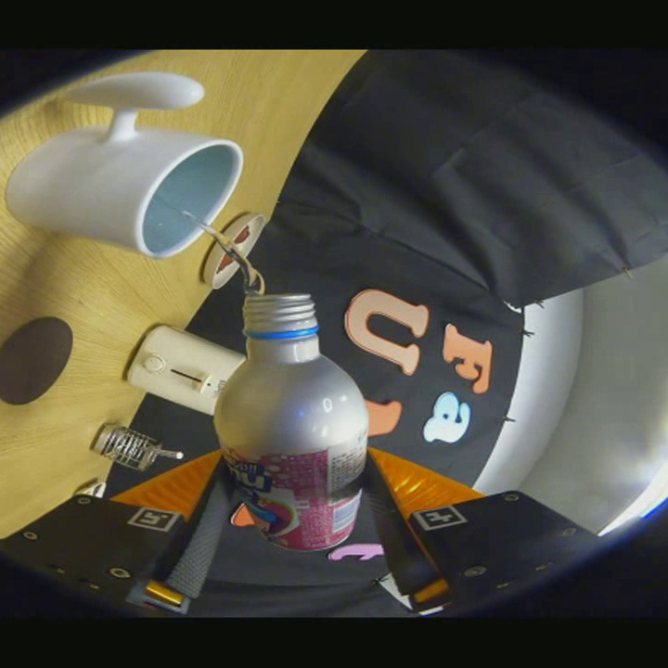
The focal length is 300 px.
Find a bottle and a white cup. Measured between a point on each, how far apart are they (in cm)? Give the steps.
Bottle: at (291, 411), depth ≈ 10.0 cm
White cup: at (118, 184), depth ≈ 8.4 cm
Difference across the image ≈ 11.4 cm
Depth difference = 10.0 - 8.4 = 1.6 cm
Straight-line distance = sqrt(difference across the image^2 + depth difference^2) = sqrt(11.4^2 + 1.6^2) = 11.5 cm
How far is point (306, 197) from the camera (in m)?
0.897
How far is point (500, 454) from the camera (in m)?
1.422
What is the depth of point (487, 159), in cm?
54.2
